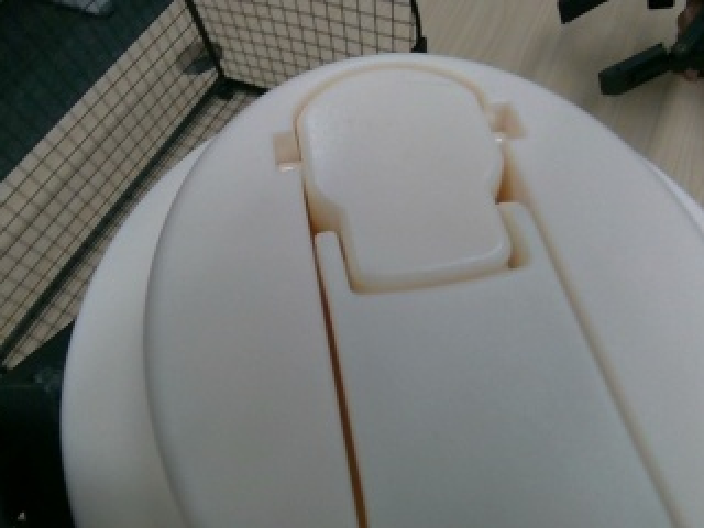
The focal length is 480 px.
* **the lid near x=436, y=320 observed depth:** 0.060 metres
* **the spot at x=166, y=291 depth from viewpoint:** 0.064 metres
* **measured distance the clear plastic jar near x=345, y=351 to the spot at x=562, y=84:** not found
